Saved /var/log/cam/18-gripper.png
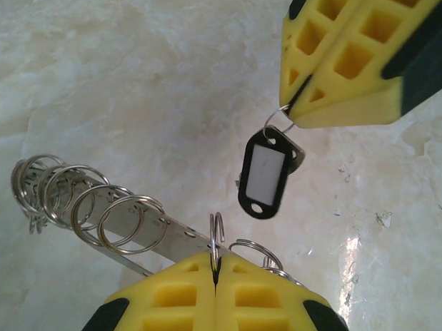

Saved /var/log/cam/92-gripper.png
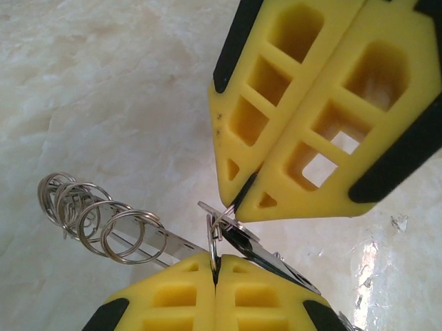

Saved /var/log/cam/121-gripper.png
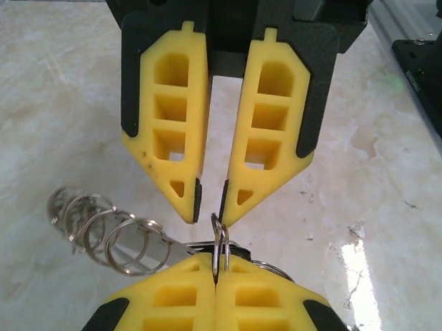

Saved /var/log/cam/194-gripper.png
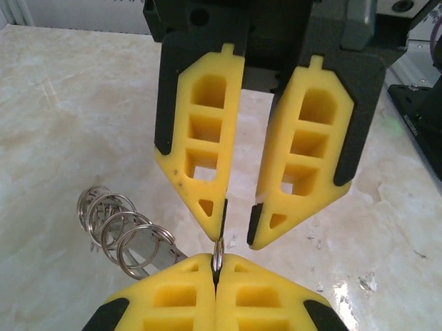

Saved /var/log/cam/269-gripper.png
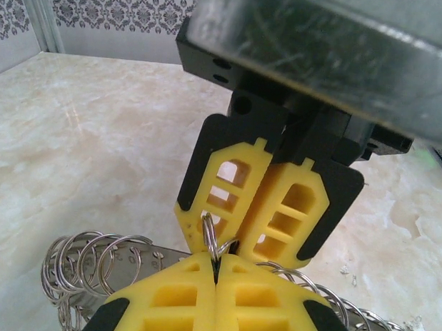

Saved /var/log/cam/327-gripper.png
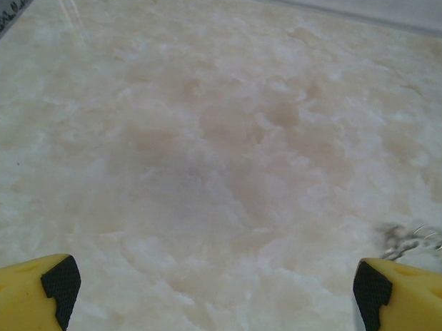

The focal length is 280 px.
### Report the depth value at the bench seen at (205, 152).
about 28.5 cm

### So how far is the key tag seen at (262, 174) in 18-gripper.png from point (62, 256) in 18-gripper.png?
about 17.1 cm

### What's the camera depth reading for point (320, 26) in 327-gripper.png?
about 39.8 cm

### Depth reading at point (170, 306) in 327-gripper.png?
about 21.7 cm

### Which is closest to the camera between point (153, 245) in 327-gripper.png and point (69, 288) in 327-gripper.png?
point (69, 288) in 327-gripper.png

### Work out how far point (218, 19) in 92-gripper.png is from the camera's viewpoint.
about 38.5 cm

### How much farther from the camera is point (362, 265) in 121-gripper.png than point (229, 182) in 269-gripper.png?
12.0 cm

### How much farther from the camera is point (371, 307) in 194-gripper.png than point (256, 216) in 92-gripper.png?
13.6 cm

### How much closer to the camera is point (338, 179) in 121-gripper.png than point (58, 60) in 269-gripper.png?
29.6 cm

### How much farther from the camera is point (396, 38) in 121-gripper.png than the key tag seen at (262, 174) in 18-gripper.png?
31.7 cm

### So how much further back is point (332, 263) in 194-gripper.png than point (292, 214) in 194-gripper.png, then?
about 14.6 cm

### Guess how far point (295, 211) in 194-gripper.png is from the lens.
about 9.2 cm

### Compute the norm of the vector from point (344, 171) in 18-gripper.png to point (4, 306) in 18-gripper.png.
about 29.5 cm

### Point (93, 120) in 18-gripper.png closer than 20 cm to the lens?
no

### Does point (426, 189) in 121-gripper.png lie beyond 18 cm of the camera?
yes

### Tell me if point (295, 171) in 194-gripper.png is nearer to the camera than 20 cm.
yes

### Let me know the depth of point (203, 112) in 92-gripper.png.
about 29.6 cm

